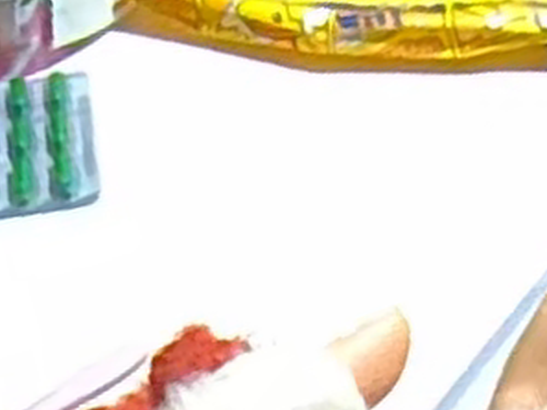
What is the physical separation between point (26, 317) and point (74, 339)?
0.020 metres

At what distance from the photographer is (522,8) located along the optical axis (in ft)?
1.662

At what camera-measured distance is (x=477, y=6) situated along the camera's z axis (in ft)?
1.677

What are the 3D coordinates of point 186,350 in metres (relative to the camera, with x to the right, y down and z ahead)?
(-0.015, 0.025, 0.211)

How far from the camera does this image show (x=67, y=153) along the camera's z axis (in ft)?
1.621

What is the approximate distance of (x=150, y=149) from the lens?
1.620 ft

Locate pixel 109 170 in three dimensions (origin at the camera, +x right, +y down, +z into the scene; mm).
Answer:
(-64, -14, 486)

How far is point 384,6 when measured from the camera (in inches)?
20.57

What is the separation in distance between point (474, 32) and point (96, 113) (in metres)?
0.161

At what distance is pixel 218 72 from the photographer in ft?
1.738

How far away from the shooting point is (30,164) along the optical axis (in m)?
0.490

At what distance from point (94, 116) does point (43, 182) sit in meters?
0.041

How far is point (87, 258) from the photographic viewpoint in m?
0.457

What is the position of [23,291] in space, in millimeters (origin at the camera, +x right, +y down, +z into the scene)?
(-91, 31, 449)

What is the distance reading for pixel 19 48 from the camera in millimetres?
520
